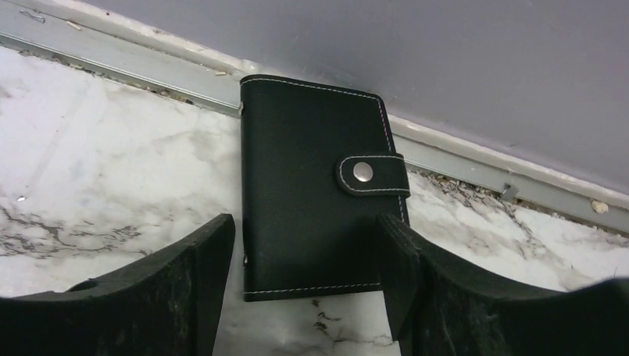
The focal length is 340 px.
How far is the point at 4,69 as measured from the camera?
0.150m

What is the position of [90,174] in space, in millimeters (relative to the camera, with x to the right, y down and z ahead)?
(-96, -2, 145)

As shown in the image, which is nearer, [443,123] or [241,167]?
[241,167]

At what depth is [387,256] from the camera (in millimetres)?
128

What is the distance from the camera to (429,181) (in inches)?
7.53

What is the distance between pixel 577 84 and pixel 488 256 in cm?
9.7

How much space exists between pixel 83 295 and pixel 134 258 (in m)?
0.086

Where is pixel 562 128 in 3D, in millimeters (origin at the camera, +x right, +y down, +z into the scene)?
(135, -27, 180)

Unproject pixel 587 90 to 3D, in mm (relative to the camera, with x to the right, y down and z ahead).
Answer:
(130, -42, 158)

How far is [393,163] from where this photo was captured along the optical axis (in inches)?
6.55

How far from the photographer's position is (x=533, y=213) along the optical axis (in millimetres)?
205

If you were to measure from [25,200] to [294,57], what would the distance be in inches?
5.14

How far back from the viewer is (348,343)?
151mm

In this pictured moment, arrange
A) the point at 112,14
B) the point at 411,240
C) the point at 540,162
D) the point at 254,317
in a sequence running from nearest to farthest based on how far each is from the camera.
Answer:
the point at 411,240, the point at 254,317, the point at 112,14, the point at 540,162

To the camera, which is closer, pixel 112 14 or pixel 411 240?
pixel 411 240

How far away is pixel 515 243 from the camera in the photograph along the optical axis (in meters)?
0.194

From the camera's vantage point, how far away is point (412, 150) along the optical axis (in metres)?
0.194

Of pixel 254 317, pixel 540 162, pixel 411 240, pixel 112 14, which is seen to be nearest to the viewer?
pixel 411 240

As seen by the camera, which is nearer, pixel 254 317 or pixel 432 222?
pixel 254 317

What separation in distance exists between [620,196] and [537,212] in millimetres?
71

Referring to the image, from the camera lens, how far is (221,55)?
17.4cm

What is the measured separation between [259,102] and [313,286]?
88 millimetres
